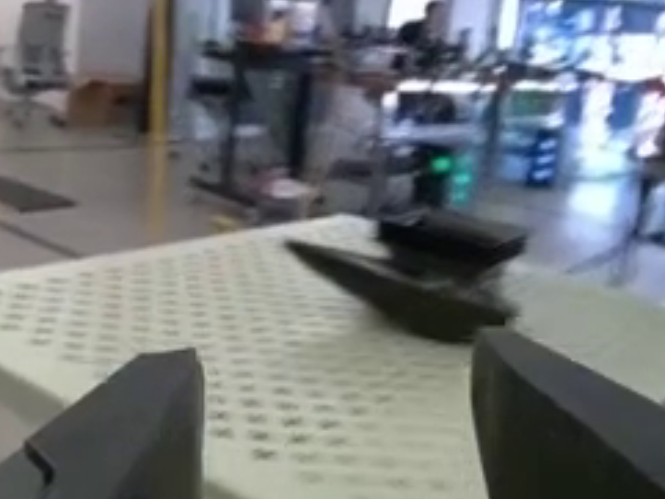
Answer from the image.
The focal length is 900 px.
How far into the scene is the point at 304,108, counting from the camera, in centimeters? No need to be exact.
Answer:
450 centimeters
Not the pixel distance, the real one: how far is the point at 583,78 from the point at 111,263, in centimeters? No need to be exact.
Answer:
488 centimeters
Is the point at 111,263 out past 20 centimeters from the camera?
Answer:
Yep
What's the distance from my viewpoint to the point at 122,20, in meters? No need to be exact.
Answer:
5.34 meters
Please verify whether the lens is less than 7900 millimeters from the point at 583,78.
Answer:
Yep
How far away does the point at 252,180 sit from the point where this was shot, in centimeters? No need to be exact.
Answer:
450 centimeters
